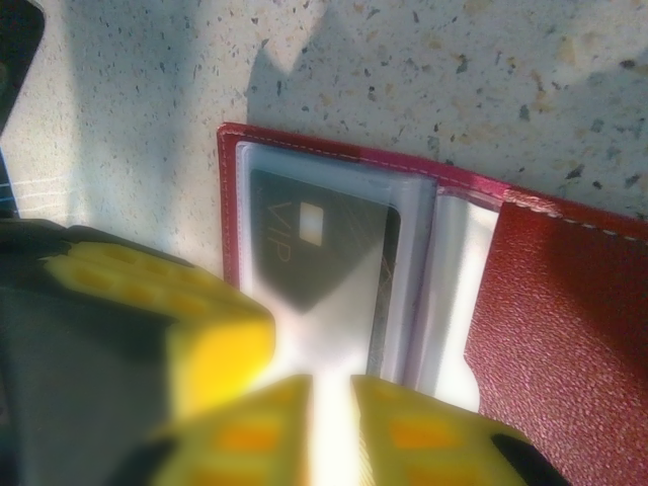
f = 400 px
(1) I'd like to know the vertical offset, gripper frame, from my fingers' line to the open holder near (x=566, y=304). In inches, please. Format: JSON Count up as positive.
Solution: {"up_in": 1.1}
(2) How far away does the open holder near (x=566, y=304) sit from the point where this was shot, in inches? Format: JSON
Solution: {"answer_in": 3.1}
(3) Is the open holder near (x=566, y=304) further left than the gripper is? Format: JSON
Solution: {"answer": false}
